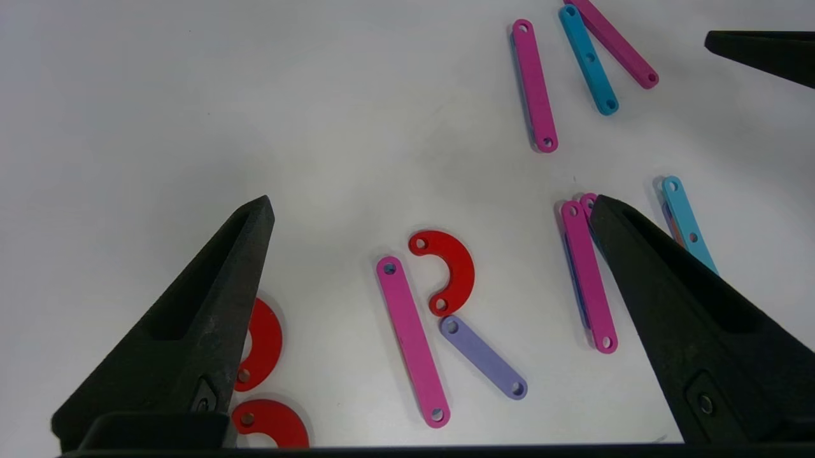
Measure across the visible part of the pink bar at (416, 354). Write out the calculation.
Real span: about 13.2 cm
Edge pixels: (385, 257), (440, 427)
Span in pixels = sqrt((440 - 385)^2 + (427 - 257)^2) = 179 px
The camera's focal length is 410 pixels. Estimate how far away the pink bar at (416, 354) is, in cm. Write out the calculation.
Depth = focal length * real span / span in pixels = 410 * 13.2 / 179 = 30.2 cm
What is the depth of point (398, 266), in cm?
31.5
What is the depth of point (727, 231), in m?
0.394
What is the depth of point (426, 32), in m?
0.376
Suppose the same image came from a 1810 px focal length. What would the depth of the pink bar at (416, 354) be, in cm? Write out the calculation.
Depth = focal length * real span / span in pixels = 1810 * 13.2 / 179 = 133.5 cm
